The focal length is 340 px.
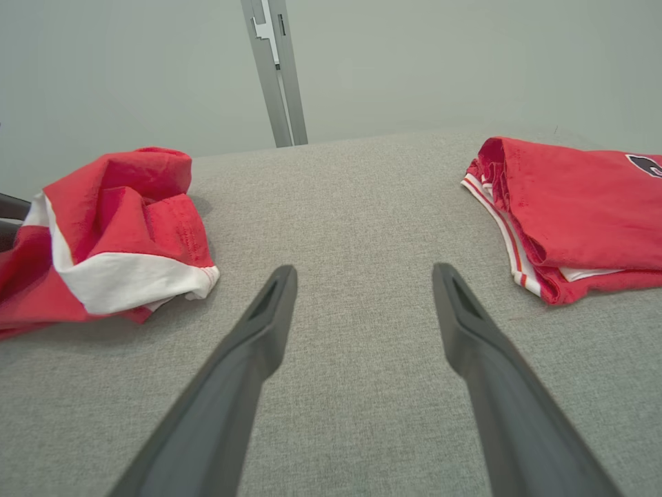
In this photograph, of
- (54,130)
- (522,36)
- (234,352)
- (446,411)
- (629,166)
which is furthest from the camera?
(54,130)

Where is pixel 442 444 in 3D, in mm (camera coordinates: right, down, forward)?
(59, 104, 176)

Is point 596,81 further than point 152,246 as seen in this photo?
Yes

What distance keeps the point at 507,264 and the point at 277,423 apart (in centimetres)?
19.5

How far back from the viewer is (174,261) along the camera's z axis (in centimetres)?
23.7

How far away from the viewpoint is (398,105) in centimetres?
74.4

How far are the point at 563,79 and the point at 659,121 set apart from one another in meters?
0.304

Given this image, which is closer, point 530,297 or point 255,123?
point 530,297

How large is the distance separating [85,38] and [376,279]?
0.760 metres

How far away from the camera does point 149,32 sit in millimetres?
649

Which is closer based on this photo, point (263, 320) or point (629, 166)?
point (263, 320)

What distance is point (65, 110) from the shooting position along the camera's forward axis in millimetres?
729

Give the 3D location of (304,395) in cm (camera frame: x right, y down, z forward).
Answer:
(-1.5, 8.7, 20.2)

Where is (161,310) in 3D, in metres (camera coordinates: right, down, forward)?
(-0.124, 0.045, 0.257)

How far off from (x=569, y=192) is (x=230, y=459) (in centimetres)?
31.5

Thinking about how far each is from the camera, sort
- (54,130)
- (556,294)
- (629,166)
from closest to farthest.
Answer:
(556,294), (629,166), (54,130)

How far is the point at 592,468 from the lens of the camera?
0.051 m

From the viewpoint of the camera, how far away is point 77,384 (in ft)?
0.732

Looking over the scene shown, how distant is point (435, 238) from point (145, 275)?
8.48 inches

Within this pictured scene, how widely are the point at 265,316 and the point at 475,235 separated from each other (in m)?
0.238

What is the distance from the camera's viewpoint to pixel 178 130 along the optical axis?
0.765 m

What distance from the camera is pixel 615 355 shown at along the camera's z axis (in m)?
0.195

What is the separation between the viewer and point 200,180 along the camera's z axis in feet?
1.357
